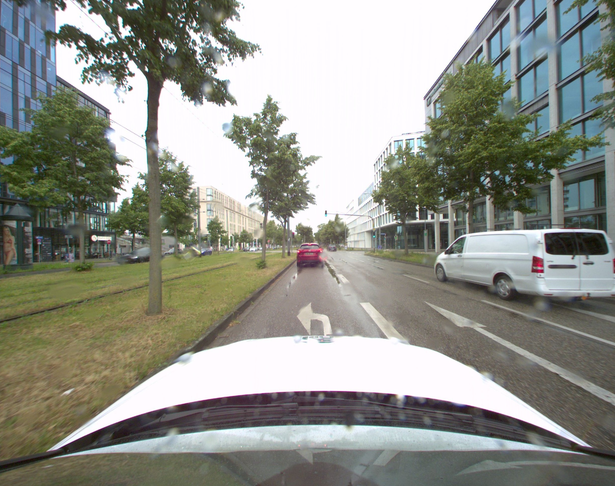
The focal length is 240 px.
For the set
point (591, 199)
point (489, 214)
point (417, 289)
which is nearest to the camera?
point (417, 289)

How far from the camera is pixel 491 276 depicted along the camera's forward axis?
6.70 metres

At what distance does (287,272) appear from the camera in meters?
13.5

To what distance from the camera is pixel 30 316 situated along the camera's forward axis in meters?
5.18

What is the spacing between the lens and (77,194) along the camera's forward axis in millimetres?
16565

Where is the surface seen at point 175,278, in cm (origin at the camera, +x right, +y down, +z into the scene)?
(-566, 152, 1039)

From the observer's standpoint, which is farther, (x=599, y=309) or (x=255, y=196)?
(x=255, y=196)

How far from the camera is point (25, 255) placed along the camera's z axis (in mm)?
19700

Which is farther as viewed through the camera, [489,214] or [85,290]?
[489,214]

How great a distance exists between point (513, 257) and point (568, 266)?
1135mm

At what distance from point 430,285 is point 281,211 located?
18.5 m

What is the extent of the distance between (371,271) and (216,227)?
27052 millimetres

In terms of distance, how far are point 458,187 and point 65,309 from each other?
18110mm

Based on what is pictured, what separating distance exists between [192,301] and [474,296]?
7.56 m

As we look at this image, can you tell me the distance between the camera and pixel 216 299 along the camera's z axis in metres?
6.06

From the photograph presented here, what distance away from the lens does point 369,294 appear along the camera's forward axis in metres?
7.21

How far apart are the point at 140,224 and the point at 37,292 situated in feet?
99.3

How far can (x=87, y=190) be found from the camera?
1420 cm

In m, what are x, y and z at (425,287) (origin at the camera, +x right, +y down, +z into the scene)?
(3.98, 1.49, 8.05)

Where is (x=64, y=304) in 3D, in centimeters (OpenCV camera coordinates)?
(-627, 157, 630)

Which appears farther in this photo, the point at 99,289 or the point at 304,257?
the point at 304,257

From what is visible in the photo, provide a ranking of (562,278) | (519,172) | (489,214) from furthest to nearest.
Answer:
(489,214), (519,172), (562,278)

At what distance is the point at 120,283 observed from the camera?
9.82 metres
